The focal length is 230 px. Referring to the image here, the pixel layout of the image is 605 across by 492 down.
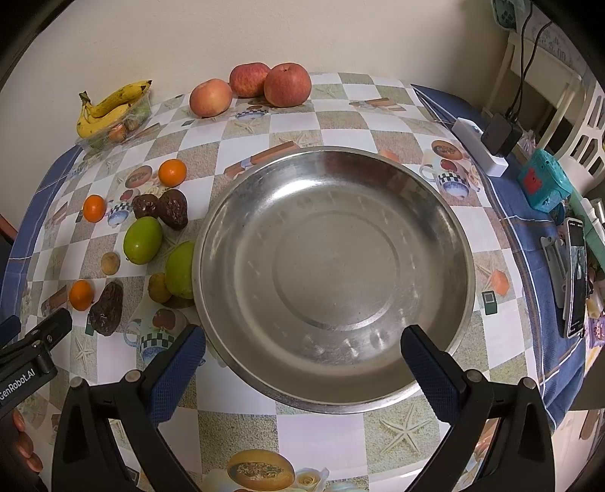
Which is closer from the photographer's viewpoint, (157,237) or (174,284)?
(174,284)

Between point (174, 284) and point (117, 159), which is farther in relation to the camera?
point (117, 159)

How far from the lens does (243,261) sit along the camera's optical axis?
19.5 cm

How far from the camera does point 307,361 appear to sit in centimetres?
16.1

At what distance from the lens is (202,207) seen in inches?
8.87

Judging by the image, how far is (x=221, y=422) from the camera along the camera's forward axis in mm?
140

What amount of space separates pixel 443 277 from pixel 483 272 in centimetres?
6.4

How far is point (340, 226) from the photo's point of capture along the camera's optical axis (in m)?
0.210

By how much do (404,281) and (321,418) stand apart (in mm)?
131

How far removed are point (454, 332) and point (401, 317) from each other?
0.048 meters

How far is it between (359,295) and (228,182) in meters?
0.180

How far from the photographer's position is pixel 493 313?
0.166 m

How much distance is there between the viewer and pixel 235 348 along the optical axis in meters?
0.144

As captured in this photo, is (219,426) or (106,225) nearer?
(219,426)

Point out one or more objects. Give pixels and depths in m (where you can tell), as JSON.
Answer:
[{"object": "phone", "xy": [577, 276]}, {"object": "empty steel plate", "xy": [333, 276], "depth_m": 0.191}]

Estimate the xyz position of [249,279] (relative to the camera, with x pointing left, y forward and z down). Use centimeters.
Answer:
(4.3, 18.9, 1.6)

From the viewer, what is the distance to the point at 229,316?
6.47 inches

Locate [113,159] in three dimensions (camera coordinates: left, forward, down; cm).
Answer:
(33.6, 28.3, -18.1)
